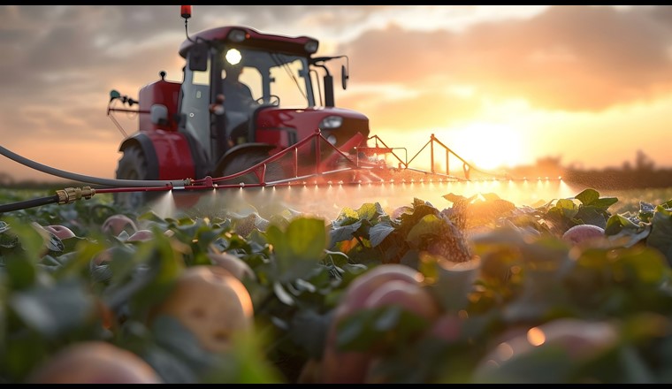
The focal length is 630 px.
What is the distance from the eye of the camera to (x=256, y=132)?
31.9ft

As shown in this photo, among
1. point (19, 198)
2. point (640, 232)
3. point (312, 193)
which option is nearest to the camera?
point (640, 232)

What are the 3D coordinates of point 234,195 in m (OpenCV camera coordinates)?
(-0.94, 0.01, 5.88)

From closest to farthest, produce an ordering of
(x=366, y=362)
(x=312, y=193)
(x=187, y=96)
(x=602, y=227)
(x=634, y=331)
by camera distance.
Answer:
(x=634, y=331)
(x=366, y=362)
(x=602, y=227)
(x=312, y=193)
(x=187, y=96)

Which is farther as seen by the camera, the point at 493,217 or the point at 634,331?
the point at 493,217

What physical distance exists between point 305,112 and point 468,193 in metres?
3.25

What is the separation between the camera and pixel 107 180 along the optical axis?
6.45 metres

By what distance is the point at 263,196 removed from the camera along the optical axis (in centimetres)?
595

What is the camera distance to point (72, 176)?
639cm

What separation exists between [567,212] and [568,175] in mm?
6171

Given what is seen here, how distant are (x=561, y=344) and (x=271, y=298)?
609 mm

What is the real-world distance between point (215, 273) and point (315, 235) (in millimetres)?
187

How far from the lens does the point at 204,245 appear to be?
51.3 inches

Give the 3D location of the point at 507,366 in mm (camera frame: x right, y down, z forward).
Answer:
(183, 184, 678)

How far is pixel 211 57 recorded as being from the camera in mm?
9500

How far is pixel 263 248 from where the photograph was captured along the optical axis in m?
1.55

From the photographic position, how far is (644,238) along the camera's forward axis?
5.73ft

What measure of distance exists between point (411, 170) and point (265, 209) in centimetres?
552

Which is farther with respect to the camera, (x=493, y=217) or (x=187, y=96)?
(x=187, y=96)

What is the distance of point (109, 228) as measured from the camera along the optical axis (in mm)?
3986

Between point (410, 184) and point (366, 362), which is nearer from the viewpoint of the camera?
point (366, 362)

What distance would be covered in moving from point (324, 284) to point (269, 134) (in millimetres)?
8518

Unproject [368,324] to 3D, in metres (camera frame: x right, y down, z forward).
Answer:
(0.04, 0.17, 0.85)
